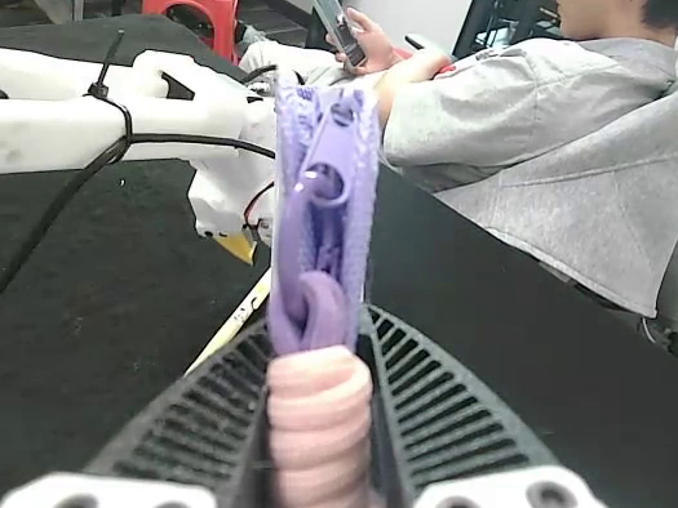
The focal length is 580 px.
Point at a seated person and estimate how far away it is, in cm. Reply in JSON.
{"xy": [565, 106], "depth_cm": 65.8}
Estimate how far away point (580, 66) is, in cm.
66.4
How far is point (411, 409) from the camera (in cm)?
10.2
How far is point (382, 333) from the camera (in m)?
0.125
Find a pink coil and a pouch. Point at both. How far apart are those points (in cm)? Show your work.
Pink coil: pixel (318, 411), depth ≈ 10.2 cm
Pouch: pixel (318, 217), depth ≈ 10.9 cm
Gap in the image plane ≈ 3.4 cm
Depth gap = 10.9 − 10.2 = 0.7 cm
Distance = √(gap in the image plane² + depth gap²) = √(3.4² + 0.7²) = 3.5 cm
